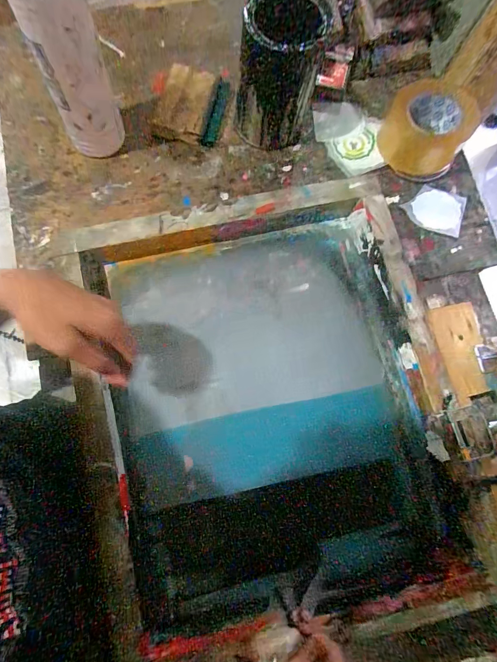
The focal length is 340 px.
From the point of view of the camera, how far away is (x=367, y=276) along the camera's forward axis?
528 mm

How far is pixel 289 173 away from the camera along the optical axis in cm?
57.4

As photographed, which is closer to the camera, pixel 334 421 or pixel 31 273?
pixel 31 273

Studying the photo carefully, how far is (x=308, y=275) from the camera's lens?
52.7 cm

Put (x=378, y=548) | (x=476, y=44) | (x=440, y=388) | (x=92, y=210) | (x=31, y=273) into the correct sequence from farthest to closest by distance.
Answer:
(x=476, y=44), (x=92, y=210), (x=440, y=388), (x=378, y=548), (x=31, y=273)

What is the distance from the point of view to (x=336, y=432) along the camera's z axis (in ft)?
1.486

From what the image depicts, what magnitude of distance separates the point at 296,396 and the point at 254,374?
6.6cm

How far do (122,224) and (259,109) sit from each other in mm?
264

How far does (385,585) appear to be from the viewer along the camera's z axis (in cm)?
37.6

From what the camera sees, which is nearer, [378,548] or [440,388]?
[378,548]

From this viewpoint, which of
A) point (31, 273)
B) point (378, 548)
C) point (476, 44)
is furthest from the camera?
point (476, 44)

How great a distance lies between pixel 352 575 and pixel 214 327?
14.18 inches

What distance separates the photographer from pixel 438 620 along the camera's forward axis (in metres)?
0.363

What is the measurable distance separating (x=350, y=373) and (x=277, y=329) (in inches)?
4.71

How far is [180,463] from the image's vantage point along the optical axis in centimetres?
42.4

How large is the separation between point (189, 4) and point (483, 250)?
2.045 feet

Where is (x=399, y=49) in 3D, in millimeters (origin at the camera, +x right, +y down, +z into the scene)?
(232, -435, 625)

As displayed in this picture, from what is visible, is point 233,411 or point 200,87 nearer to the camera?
point 233,411

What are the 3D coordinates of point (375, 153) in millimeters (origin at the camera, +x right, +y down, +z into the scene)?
(193, -269, 594)

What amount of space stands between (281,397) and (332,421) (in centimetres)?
7.5

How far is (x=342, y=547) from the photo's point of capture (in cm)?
40.0

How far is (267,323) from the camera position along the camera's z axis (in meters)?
0.501

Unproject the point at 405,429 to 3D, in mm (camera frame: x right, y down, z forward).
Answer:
(203, 134, 453)
